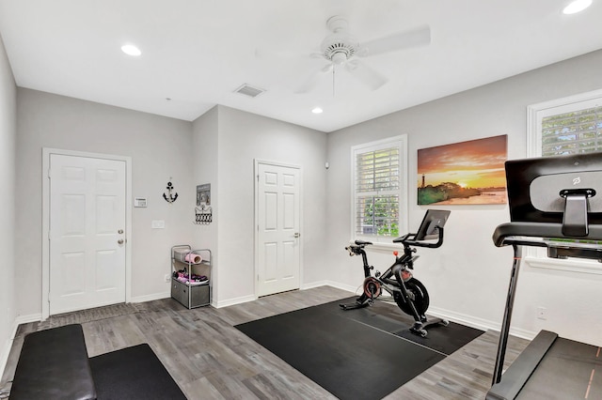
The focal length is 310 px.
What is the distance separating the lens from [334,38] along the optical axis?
2.24 m

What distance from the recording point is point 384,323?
3615mm

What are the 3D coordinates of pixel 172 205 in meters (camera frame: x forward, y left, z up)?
(4.79, 1.99, -0.08)

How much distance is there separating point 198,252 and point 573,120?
4707mm

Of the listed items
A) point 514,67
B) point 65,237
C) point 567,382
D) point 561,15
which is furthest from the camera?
point 65,237

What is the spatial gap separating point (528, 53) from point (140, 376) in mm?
4417

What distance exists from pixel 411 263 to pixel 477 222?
0.91 m

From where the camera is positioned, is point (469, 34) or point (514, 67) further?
point (514, 67)

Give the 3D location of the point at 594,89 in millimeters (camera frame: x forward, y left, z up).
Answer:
(2842, -2700, 1019)

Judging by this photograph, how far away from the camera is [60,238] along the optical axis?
389cm

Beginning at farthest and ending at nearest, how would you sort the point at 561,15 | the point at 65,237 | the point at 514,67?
the point at 65,237
the point at 514,67
the point at 561,15

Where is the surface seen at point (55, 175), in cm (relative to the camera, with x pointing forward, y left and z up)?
(388, 308, 31)

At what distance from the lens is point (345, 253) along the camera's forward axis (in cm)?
521

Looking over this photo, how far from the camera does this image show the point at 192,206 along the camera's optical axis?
489 centimetres

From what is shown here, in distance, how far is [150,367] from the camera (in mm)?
2604

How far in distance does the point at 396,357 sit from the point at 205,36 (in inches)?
129

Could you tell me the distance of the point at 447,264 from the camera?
385 cm

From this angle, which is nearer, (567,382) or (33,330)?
(567,382)

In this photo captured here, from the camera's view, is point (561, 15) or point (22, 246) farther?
point (22, 246)

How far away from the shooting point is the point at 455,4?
221cm

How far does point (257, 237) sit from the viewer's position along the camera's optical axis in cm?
463

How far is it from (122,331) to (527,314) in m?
4.29

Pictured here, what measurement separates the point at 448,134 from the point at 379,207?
4.58ft
